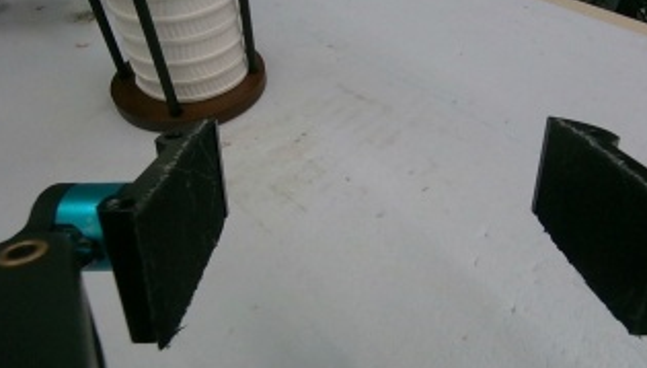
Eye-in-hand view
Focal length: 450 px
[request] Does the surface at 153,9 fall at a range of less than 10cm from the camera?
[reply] No
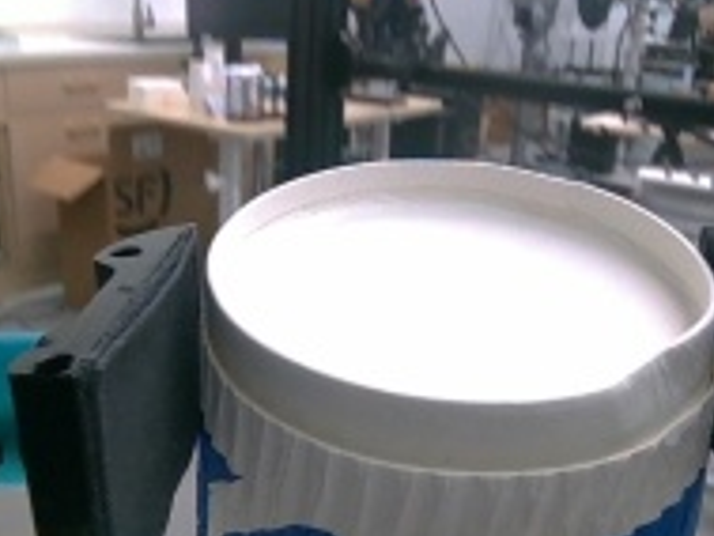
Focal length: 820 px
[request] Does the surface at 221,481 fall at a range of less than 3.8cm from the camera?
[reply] No
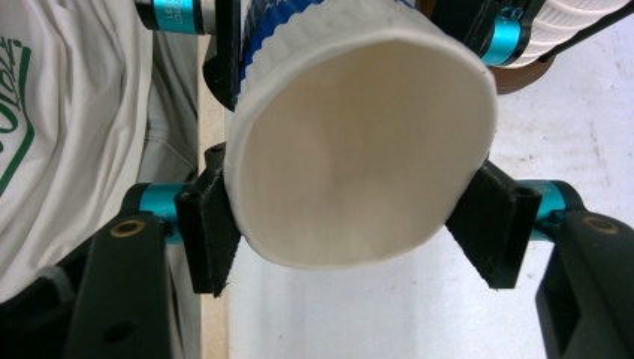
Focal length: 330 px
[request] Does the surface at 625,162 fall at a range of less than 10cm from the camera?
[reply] No
